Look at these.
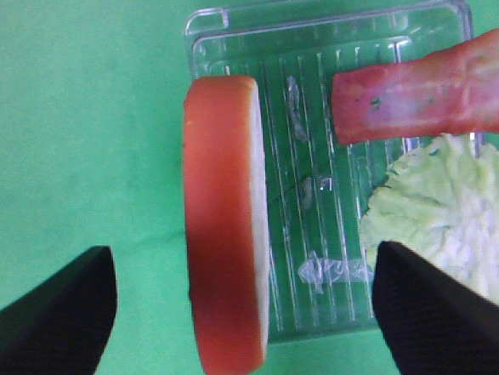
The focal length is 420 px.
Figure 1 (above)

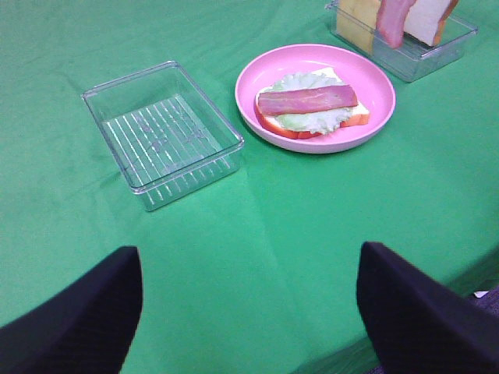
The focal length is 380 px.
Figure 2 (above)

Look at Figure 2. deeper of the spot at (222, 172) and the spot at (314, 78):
the spot at (314, 78)
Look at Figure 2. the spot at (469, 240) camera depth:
40.2 cm
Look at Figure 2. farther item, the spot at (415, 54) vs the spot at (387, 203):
the spot at (415, 54)
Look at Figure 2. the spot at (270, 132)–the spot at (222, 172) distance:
8.8 cm
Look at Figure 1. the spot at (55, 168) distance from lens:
24.4 cm
